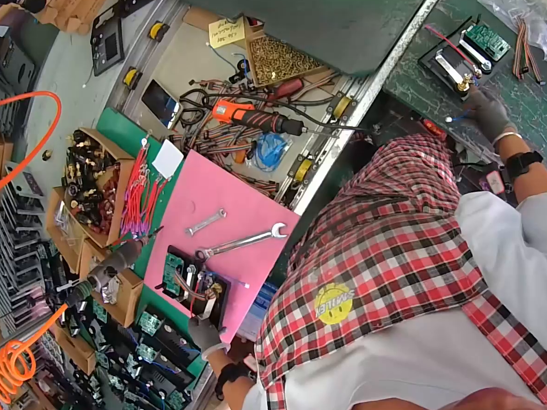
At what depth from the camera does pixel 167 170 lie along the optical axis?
0.629 meters

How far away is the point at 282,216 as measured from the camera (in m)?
0.582

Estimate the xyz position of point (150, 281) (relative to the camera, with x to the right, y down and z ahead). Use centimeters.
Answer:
(-33.3, 19.9, 68.4)

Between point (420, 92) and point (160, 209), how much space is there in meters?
0.632

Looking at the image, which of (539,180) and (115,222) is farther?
(115,222)

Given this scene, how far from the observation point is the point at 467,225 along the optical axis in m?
0.198

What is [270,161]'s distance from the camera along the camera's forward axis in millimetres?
645

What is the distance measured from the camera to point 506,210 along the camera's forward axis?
0.214m

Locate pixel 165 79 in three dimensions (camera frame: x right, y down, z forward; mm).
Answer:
(-316, -334, 694)

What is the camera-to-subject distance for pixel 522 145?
305 mm

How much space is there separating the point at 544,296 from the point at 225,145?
0.664 metres

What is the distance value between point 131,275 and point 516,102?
3.486ft

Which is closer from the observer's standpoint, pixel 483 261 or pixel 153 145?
pixel 483 261

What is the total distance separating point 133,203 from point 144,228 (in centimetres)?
6.8

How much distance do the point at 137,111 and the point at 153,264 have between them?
0.421 meters

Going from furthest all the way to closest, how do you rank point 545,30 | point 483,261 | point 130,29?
point 130,29 > point 545,30 > point 483,261

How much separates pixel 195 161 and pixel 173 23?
1.374 feet

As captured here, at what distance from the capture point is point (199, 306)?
2.091 ft

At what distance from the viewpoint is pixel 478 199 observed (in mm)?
217

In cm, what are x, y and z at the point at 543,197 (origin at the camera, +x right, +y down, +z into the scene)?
(32.3, -0.4, 22.7)

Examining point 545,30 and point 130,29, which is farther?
point 130,29

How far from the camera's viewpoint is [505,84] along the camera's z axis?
417mm

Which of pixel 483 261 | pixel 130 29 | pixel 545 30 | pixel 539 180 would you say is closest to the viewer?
pixel 483 261
